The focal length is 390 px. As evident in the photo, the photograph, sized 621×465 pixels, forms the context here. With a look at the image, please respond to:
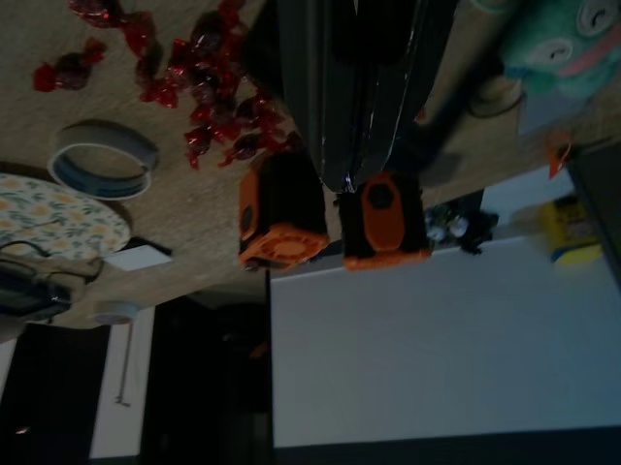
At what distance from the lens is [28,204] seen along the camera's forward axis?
0.38 meters

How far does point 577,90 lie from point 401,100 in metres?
0.25

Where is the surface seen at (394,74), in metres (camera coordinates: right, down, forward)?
(0.014, -0.027, 0.065)

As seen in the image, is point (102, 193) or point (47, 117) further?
point (102, 193)

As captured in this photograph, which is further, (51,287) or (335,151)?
(51,287)

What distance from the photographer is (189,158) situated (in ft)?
1.10

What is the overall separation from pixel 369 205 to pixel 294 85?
277 millimetres

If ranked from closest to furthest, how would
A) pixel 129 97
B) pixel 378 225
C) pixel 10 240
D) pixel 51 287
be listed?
pixel 129 97 → pixel 378 225 → pixel 10 240 → pixel 51 287

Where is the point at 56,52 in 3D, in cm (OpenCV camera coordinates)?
(-16.0, -11.4, 23.9)

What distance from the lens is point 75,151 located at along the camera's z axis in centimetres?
32.0

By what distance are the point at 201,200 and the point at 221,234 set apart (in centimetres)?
8.7

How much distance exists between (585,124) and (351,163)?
0.36 m

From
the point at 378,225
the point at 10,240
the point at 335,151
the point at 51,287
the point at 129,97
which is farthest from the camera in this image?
the point at 51,287

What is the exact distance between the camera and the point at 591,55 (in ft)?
0.73

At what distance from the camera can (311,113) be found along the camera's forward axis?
7.3 cm

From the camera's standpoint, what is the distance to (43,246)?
0.46 m

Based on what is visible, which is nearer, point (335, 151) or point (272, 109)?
point (335, 151)

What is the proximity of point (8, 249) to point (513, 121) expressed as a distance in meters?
0.56

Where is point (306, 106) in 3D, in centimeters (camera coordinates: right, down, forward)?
(-0.1, -2.5, 7.4)

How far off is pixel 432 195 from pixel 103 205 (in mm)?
347

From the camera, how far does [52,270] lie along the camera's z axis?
52.5 cm

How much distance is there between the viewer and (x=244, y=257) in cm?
34.3

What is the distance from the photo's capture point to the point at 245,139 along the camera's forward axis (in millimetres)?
320
